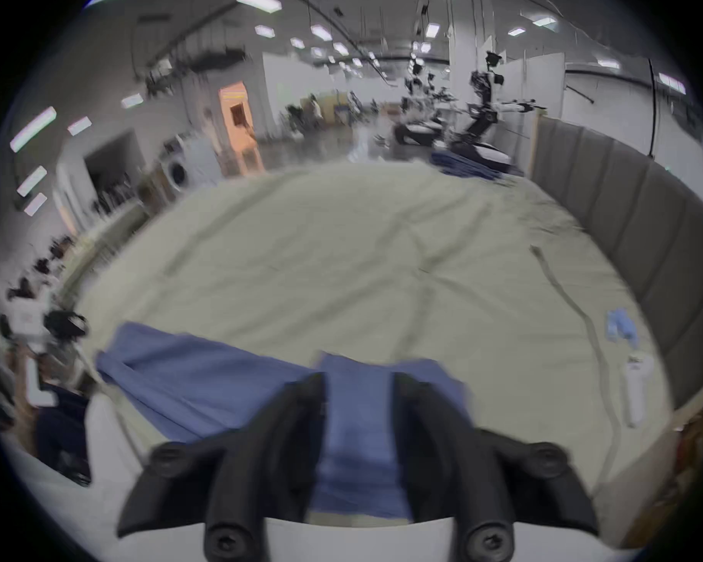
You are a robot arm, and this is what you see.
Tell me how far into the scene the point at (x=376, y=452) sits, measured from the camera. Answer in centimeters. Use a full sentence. In this image, the depth of the point at (x=376, y=452) is roughly 14.5 centimeters.
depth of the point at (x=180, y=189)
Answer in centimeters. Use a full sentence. In camera coordinates, the point at (x=180, y=189) has a depth of 226.4 centimeters.
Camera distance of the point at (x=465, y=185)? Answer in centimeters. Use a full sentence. Along the camera's viewing axis, the point at (x=465, y=185) is 70.9 centimeters out.
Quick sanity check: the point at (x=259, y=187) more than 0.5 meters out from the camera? yes
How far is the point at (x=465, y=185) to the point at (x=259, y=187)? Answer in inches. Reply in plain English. Straight-line distance, the point at (x=465, y=185) to the point at (x=259, y=187): 35.0 inches.
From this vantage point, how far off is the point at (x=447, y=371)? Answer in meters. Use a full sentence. Along the camera's viewing axis, the point at (x=447, y=371) is 0.243 meters out.
